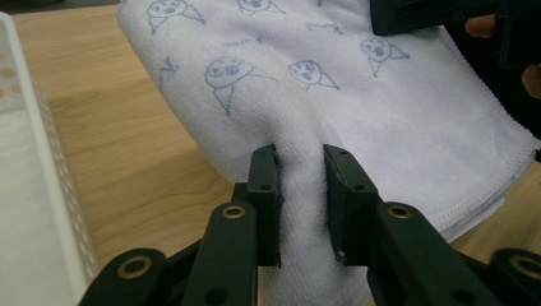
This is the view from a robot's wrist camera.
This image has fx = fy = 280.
Q: Give the pixel coordinates of the white folded printed towel.
A: (332, 96)
